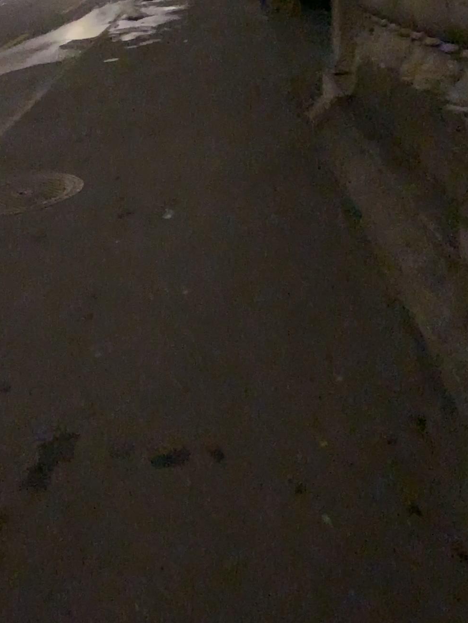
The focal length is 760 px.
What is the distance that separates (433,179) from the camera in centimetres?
252

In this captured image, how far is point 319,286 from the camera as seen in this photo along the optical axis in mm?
2976

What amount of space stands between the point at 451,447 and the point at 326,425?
0.42m

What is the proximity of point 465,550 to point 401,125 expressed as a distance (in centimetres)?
196

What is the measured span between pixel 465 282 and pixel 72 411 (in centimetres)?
123

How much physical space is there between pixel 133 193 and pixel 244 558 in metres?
2.84

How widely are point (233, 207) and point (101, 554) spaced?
7.68ft

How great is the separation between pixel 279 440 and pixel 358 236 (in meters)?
1.39

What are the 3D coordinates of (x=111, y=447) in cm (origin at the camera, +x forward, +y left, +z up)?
(218, 35, -39)

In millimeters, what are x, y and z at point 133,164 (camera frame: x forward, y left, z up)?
(4744, 635, 923)

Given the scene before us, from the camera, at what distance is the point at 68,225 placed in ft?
12.7

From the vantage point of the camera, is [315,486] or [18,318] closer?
[315,486]

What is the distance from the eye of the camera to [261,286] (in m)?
3.05

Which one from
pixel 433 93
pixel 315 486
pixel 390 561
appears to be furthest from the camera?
pixel 433 93

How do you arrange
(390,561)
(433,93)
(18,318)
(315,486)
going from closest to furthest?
1. (390,561)
2. (315,486)
3. (433,93)
4. (18,318)

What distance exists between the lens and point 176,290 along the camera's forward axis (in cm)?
310

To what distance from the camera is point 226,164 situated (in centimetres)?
450

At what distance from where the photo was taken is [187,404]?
2.35 metres

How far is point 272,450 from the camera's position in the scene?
209 centimetres

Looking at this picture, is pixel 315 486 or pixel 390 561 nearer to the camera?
pixel 390 561

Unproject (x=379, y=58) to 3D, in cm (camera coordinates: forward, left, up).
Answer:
(362, -69, 121)

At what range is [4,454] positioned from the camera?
2.20m

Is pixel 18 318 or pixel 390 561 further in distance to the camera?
pixel 18 318
